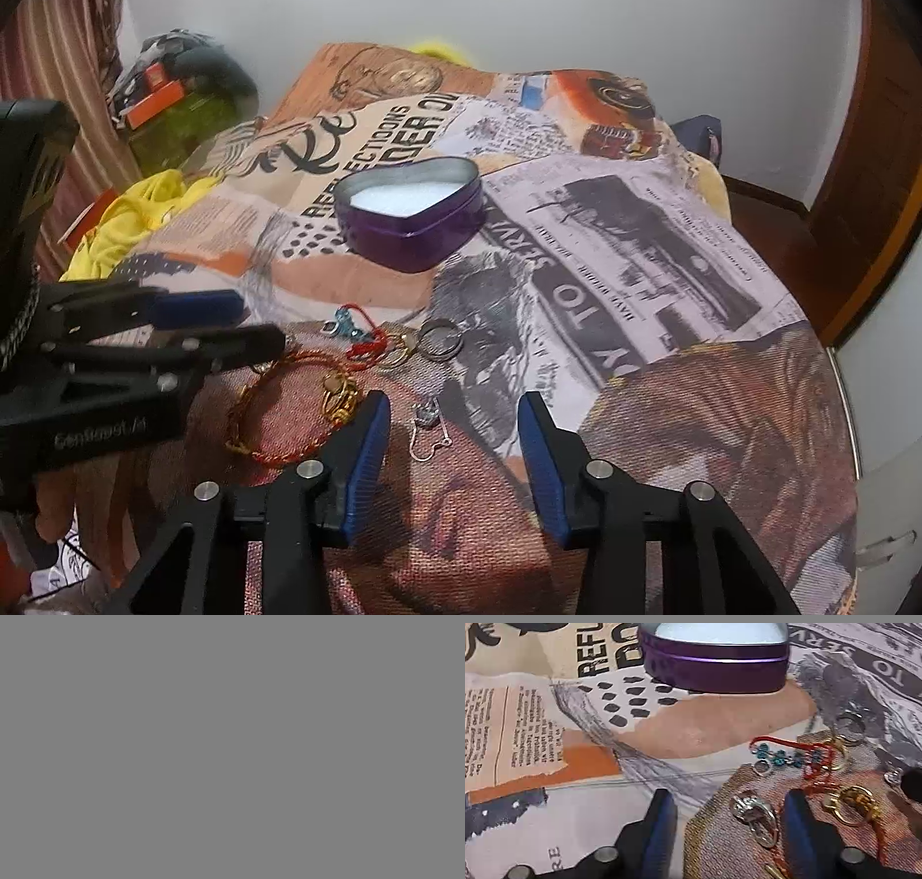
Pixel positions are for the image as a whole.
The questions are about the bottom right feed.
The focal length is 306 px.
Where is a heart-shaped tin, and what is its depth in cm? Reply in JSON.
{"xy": [714, 634], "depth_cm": 19.0}
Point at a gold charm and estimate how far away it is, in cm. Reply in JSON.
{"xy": [853, 800], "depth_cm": 14.0}
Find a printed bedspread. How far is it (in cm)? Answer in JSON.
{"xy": [521, 719], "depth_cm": 13.8}
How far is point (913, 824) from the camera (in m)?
0.132
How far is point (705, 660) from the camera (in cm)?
17.1
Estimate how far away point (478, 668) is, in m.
0.154
